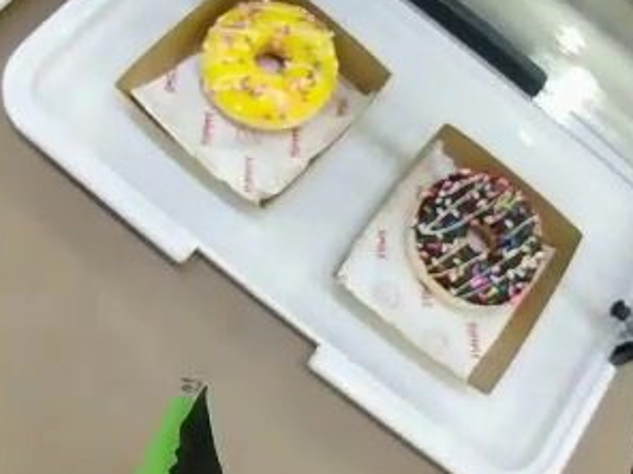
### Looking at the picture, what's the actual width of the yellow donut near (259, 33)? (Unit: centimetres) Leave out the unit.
9.1

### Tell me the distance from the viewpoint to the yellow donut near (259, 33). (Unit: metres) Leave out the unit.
0.517

